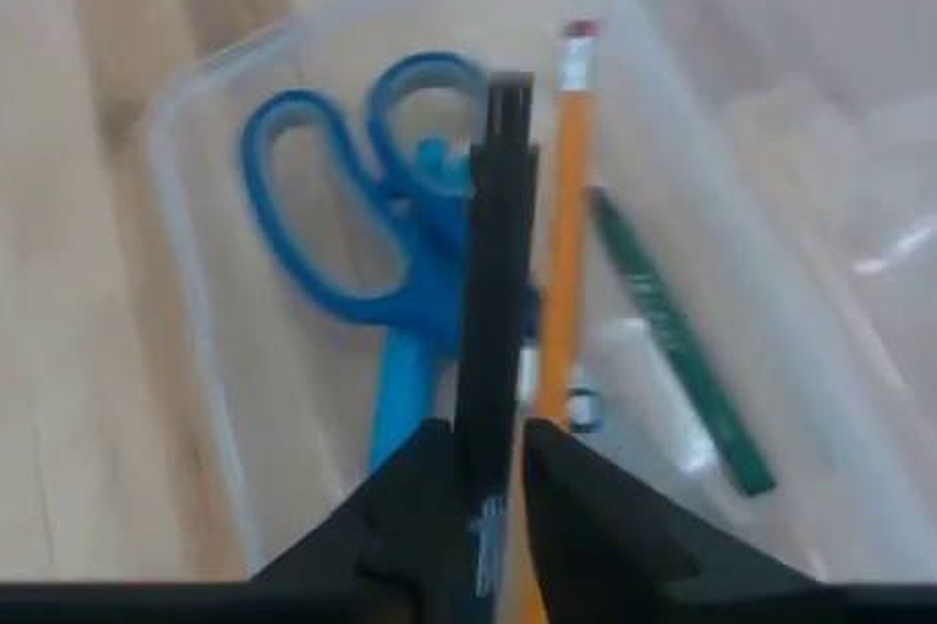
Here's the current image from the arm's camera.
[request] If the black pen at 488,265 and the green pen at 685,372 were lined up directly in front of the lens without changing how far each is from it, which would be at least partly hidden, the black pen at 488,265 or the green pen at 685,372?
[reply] the green pen
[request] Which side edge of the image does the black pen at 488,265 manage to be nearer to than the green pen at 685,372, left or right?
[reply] left
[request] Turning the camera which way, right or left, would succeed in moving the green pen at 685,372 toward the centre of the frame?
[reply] right
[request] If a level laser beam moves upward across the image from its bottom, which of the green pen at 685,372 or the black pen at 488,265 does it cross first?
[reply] the green pen
